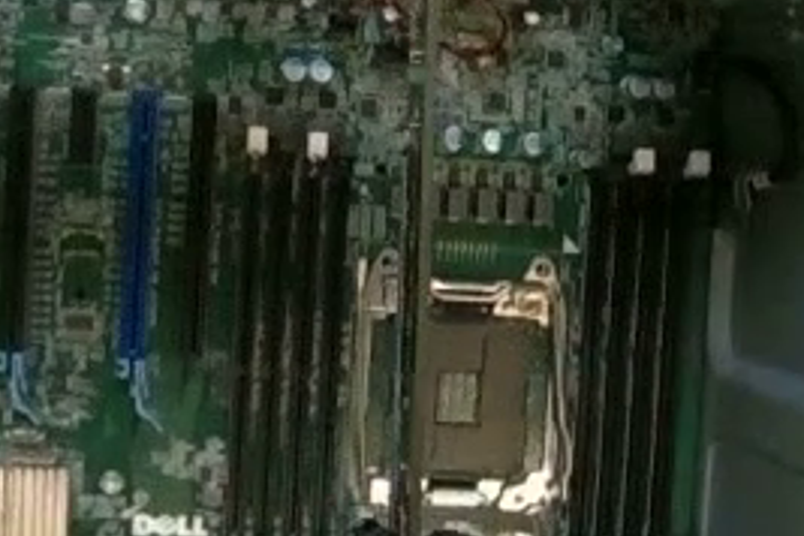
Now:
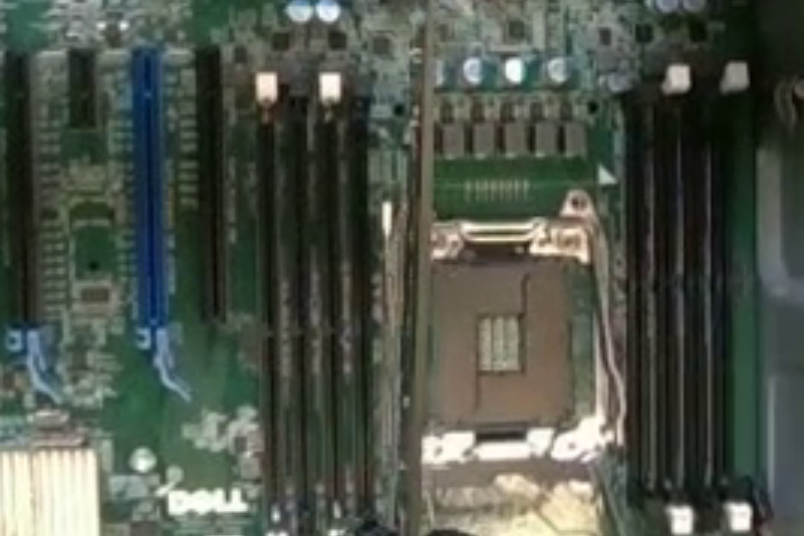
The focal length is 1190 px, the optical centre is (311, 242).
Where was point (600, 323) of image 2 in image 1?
[554, 384]
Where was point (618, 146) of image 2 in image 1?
[584, 218]
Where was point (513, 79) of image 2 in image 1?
[490, 148]
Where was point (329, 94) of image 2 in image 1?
[316, 151]
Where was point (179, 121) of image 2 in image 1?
[171, 164]
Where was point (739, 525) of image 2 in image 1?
out of view
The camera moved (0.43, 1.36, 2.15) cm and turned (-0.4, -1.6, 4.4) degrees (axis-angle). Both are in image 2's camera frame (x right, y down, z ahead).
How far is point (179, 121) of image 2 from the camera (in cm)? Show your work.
In image 1: (171, 164)
Lens distortion: small
Without the rotation = (171, 164) rotated by (0.4, 1.6, -4.4) degrees = (199, 166)
Disparity in y = 166 - 121 = 45 px
Pixels from centre = 166 - 242 = -76 px
Depth = (focal length * move down - pixels from centre * move ahead) / disparity = (1190 * 1.36 - (-76) * 2.15) / 45 = (1618.4 - (-163.4)) / 45 = 1781.8 / 45 = 39.6 cm
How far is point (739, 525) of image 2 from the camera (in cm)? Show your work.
In image 1: out of view, so can't triangulate
Depth ≈ 39.2 cm
